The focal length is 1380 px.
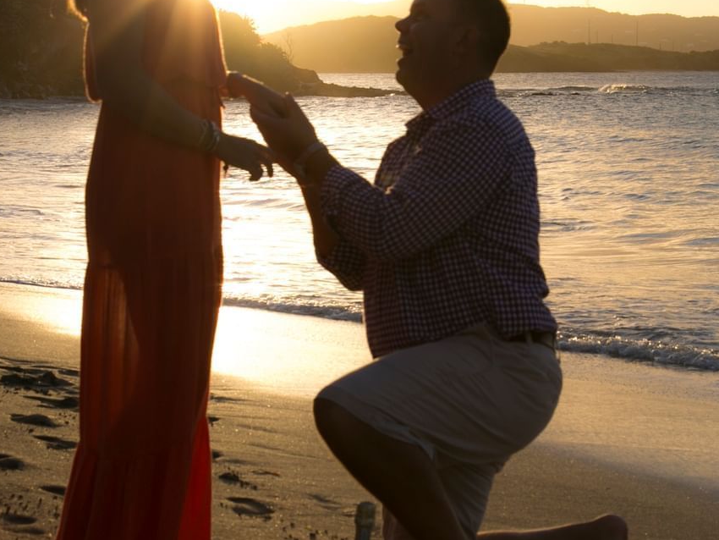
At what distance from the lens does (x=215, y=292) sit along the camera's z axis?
3564 mm

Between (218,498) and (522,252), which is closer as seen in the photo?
(522,252)

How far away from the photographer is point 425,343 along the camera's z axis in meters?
3.43

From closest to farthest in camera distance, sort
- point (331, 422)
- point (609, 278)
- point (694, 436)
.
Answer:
point (331, 422)
point (694, 436)
point (609, 278)

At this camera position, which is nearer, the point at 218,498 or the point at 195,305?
the point at 195,305

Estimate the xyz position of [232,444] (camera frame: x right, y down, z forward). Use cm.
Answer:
(-51, 70, 565)

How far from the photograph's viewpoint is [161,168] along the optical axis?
11.2 ft

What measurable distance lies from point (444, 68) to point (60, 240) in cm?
1210

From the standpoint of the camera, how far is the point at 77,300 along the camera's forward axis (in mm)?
10739

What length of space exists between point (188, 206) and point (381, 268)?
1.64 feet

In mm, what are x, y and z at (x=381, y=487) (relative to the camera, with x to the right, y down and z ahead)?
(54, 518, 3306)

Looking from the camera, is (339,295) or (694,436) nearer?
(694,436)

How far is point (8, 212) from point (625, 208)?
8733 mm

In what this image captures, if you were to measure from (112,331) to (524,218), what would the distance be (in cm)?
105

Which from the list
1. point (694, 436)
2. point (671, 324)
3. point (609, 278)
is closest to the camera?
point (694, 436)

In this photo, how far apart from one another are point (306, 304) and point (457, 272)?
7.66 meters

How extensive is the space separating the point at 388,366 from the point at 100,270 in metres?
0.75

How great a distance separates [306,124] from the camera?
3.40 m

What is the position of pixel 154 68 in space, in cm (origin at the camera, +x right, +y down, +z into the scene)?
(-49, -49, 342)

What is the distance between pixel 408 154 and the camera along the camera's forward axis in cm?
360

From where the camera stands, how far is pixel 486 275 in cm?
339

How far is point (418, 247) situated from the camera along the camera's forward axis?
10.8 ft

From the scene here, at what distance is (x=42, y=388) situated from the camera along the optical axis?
20.9 feet
